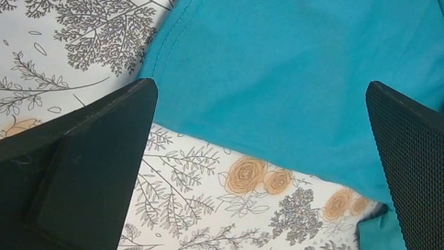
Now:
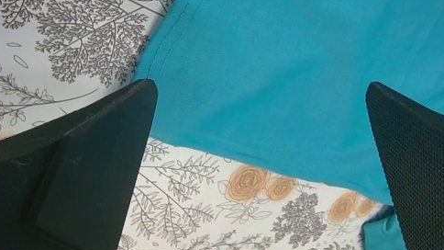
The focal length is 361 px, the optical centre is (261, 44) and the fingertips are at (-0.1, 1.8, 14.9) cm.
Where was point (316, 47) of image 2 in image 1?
[309, 43]
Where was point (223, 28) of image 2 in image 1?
[223, 22]
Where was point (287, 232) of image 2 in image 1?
[284, 228]
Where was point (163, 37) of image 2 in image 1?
[169, 29]
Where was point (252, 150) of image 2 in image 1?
[251, 141]
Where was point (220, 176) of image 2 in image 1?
[220, 167]
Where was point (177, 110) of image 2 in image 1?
[180, 100]
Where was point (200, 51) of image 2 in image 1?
[202, 44]
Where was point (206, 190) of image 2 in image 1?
[207, 182]
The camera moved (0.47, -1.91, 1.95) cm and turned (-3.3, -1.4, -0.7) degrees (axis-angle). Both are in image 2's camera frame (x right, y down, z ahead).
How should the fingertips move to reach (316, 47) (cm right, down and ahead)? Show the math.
Same point in image 1: (309, 43)
Lens distortion: small
Without the rotation = (309, 43) rotated by (3.3, 1.4, 0.7) degrees = (318, 23)
Shift in y = 23 - 47 = -24 px
Pixels from centre = 23 - 44 = -21 px
Depth = (focal length · move down - pixels from centre · move ahead) / shift = (361 · (-1.91) - (-21) · 1.95) / (-24) = (-689.51 - (-40.95)) / (-24) = -648.56 / (-24) = 27.0 cm
Right of the camera = (x - centre x) · depth / focal length = (316 - 261) · 27.0 / 361 = 4.1 cm
Down from the camera = (y - centre y) · depth / focal length = (47 - 44) · 27.0 / 361 = 0.2 cm
From the fingertips = (right, down, depth) - fingertips = (4.1, 0.2, 27.0) - (-0.1, 1.8, 14.9) = (4.2, -1.6, 12.1) cm
Between the fingers? no
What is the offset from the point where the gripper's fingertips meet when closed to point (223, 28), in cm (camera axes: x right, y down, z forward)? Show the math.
Same point in image 1: (223, 22)
Lens distortion: small
Without the rotation = (223, 22) rotated by (3.3, 1.4, 0.7) degrees = (232, 1)
Shift in y = 1 - 28 = -27 px
Pixels from centre = 1 - 44 = -43 px
Depth = (focal length · move down - pixels from centre · move ahead) / shift = (361 · (-1.91) - (-43) · 1.95) / (-27) = (-689.51 - (-83.85)) / (-27) = -605.66 / (-27) = 22.4 cm
Right of the camera = (x - centre x) · depth / focal length = (223 - 261) · 22.4 / 361 = -2.4 cm
Down from the camera = (y - centre y) · depth / focal length = (28 - 44) · 22.4 / 361 = -1.0 cm
From the fingertips = (right, down, depth) - fingertips = (-2.4, -1.0, 22.4) - (-0.1, 1.8, 14.9) = (-2.3, -2.8, 7.5) cm
Between the fingers? no
